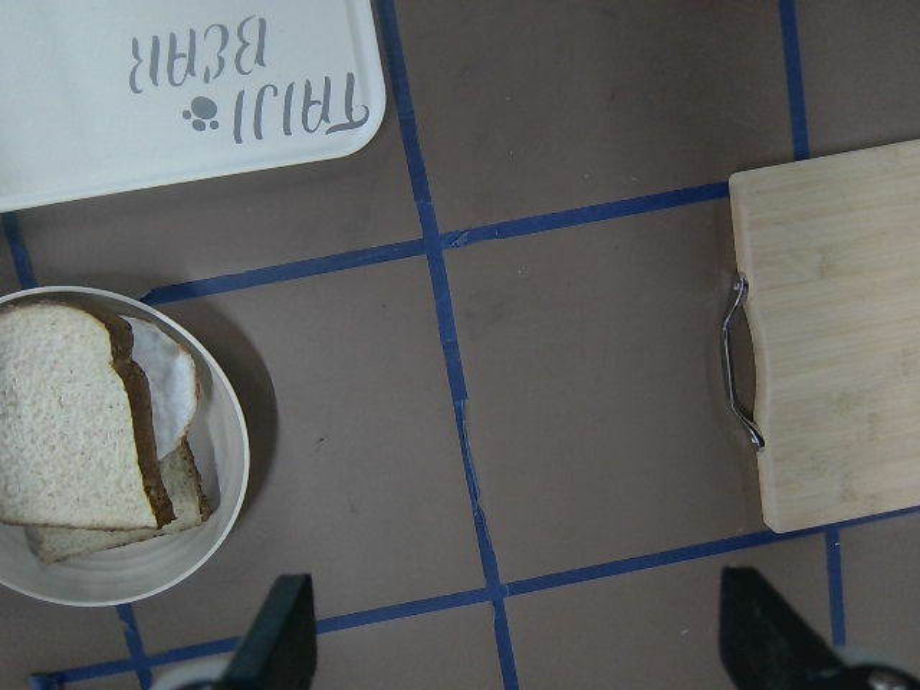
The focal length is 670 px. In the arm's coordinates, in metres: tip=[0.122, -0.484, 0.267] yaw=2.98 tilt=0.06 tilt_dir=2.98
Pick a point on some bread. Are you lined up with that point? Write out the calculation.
Bread: at (78, 446)
Going straight down, the gripper lands at: (459, 388)
Gap right in the picture ~ -0.221 m
Gap up in the picture ~ -0.021 m
Picture right, in the arm's axes = (cos(yaw), sin(yaw)) = (cos(2.98), sin(2.98)) = (-0.987, 0.161)
Picture up, in the arm's axes = (-sin(yaw), cos(yaw)) = (-0.161, -0.987)
Move = gap right * picture right + gap up * picture up = -0.221 * (-0.987, 0.161) + (-0.021) * (-0.161, -0.987) = (0.222, -0.015) m
New position = tip + move = (0.122, -0.484) + (0.222, -0.015) = (0.344, -0.499) m
Distance to move = sqrt(0.222**2 + (-0.015)**2) = 0.223 m
Lined up (within 0.02 m)? 0.223 >= 0.02, so no
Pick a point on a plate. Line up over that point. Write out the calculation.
Plate: at (135, 571)
Going straight down, the gripper lands at: (459, 388)
Gap right in the picture ~ -0.209 m
Gap up in the picture ~ -0.111 m
Picture right, in the arm's axes = (cos(yaw), sin(yaw)) = (cos(2.98), sin(2.98)) = (-0.987, 0.161)
Picture up, in the arm's axes = (-sin(yaw), cos(yaw)) = (-0.161, -0.987)
Move = gap right * picture right + gap up * picture up = -0.209 * (-0.987, 0.161) + (-0.111) * (-0.161, -0.987) = (0.224, 0.076) m
New position = tip + move = (0.122, -0.484) + (0.224, 0.076) = (0.346, -0.408) m
Distance to move = sqrt(0.224**2 + 0.076**2) = 0.237 m
Lined up before moving (within 0.02 m)? 0.237 >= 0.02, so no
